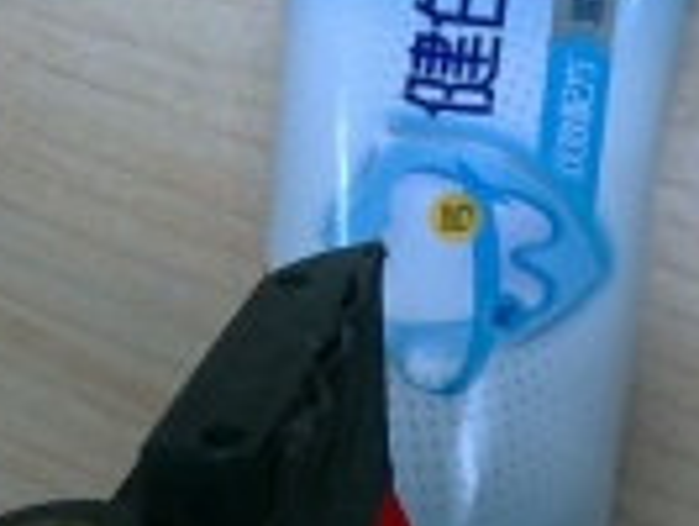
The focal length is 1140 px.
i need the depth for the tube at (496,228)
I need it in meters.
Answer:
About 0.126m
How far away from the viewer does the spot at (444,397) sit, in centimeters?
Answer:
About 12.3cm
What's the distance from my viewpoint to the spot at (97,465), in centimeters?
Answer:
About 15.5cm
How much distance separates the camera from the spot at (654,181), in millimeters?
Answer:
About 146mm
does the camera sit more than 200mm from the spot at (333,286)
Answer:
No
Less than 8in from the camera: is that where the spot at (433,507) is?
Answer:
Yes
